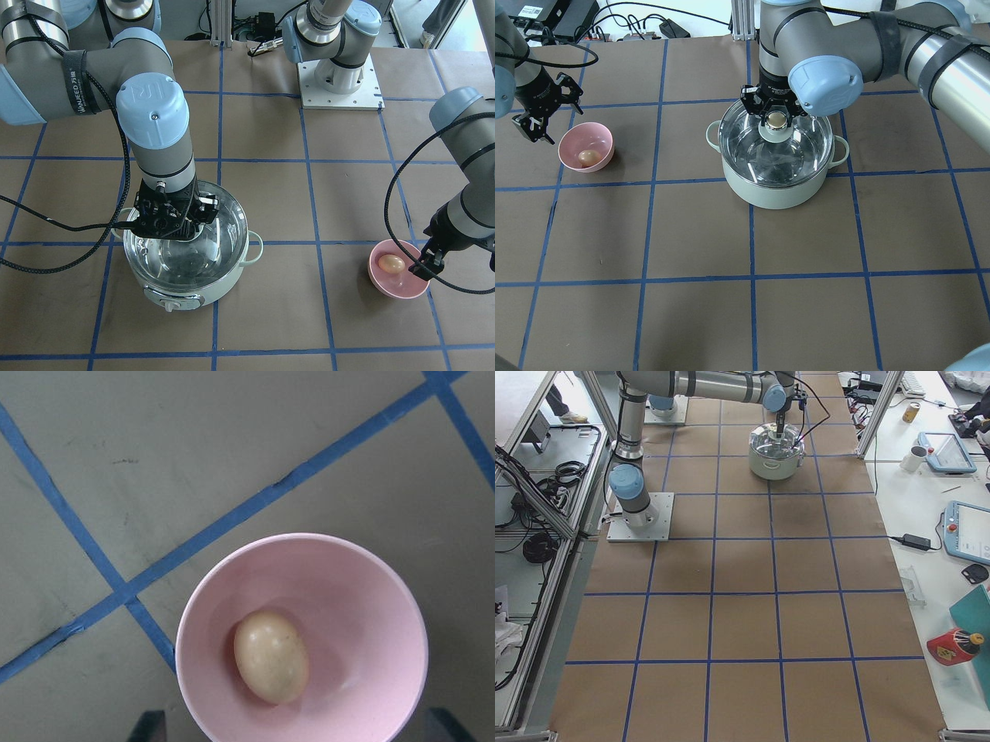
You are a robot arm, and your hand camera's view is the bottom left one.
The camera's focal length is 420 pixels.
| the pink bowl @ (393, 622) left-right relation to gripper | right |
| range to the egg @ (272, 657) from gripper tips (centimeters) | 8.6 |
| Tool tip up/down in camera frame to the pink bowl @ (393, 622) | up |
